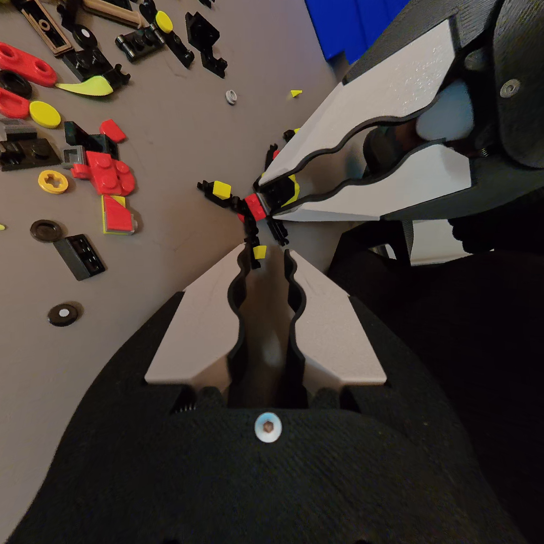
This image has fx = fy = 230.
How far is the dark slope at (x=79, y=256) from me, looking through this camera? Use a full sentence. From the lens, the dark slope at (x=79, y=256) is about 8.6 cm away.
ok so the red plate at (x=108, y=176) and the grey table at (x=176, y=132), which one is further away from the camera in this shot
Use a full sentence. Looking at the red plate at (x=108, y=176) and the grey table at (x=176, y=132), the one further back is the grey table.
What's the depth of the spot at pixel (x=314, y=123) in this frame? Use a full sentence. The depth of the spot at pixel (x=314, y=123) is 11.5 cm.
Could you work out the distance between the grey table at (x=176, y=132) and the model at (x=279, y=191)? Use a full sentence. From the grey table at (x=176, y=132) to the model at (x=279, y=191) it is 6.7 cm.
